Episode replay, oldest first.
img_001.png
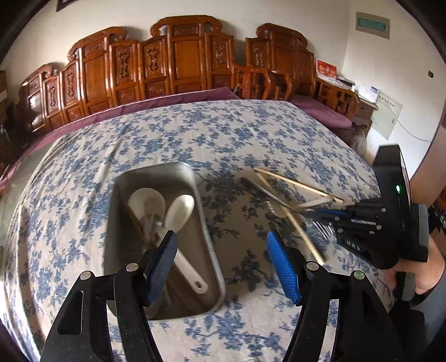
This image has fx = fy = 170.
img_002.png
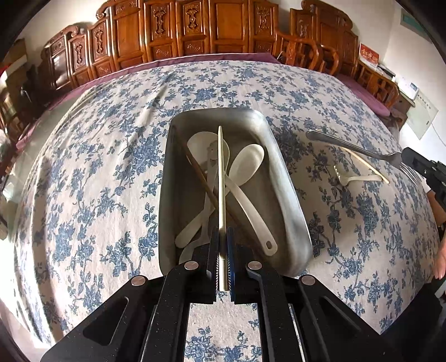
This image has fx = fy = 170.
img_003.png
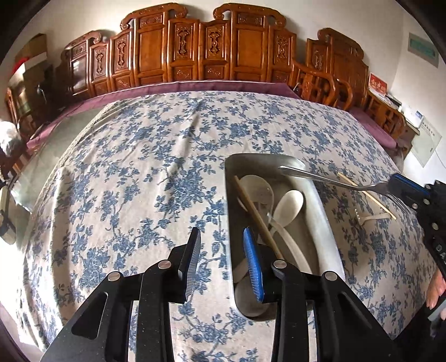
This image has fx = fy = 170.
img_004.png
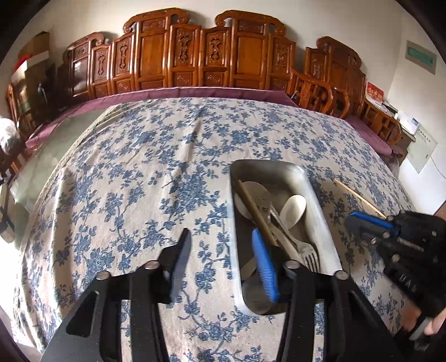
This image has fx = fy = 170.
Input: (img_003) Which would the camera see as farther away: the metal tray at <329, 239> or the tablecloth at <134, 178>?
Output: The tablecloth
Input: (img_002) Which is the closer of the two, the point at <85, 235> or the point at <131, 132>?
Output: The point at <85, 235>
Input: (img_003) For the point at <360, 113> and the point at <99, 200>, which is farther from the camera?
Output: The point at <360, 113>
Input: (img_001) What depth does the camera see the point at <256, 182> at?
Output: ~306 millimeters
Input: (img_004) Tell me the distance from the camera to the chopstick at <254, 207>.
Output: ~221 millimeters
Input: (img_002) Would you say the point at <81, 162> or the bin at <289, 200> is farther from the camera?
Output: The point at <81, 162>
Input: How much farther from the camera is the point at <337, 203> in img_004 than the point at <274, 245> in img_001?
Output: 182 millimeters
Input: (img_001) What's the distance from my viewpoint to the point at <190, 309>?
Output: ~157 millimeters
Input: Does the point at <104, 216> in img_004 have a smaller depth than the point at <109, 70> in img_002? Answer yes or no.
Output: Yes
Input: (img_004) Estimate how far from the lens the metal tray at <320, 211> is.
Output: ~201 millimeters
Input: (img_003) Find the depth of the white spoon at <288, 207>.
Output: ~230 millimeters
